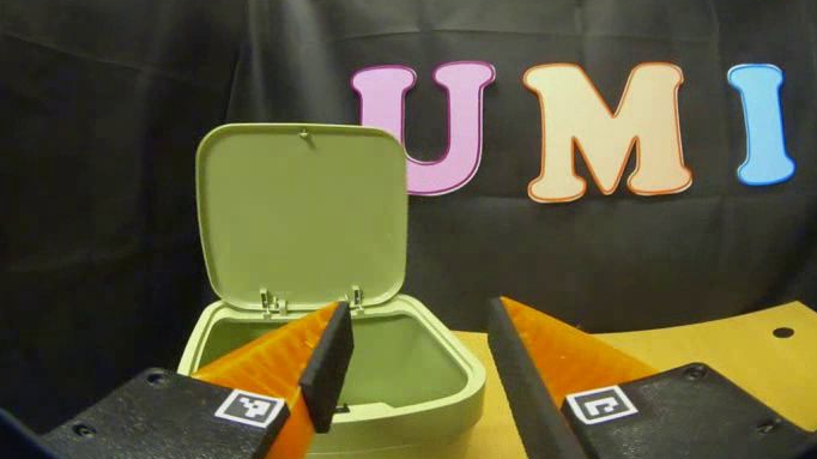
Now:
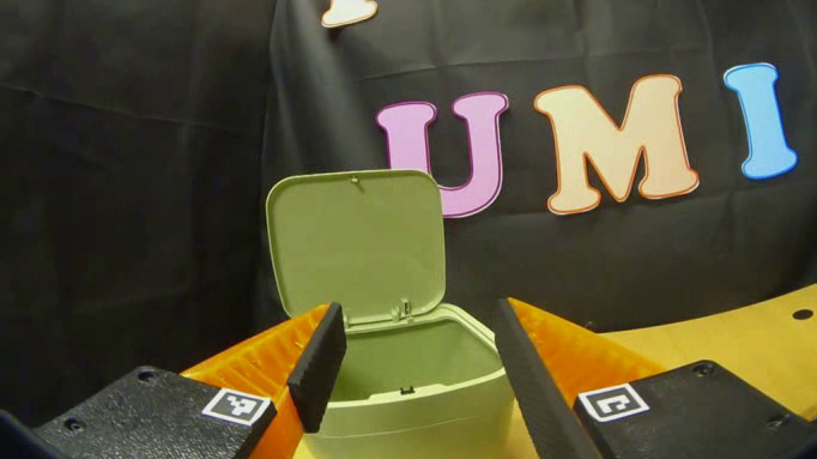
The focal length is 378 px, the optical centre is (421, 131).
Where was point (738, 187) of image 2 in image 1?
[731, 192]
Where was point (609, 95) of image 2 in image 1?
[605, 78]
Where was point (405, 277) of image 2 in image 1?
[359, 259]
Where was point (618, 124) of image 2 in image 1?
[612, 110]
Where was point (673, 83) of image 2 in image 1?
[675, 73]
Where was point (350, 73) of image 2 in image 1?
[328, 32]
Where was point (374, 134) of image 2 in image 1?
[347, 97]
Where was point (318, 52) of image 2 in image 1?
[298, 8]
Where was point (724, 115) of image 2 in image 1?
[724, 114]
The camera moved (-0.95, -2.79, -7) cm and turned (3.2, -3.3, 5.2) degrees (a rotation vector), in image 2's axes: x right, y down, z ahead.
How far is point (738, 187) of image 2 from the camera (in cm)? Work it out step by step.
In image 1: (731, 192)
Lens distortion: too large to triangulate
Depth ≈ 59.4 cm
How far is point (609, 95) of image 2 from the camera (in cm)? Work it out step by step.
In image 1: (605, 78)
Lens distortion: too large to triangulate
Depth ≈ 72.8 cm
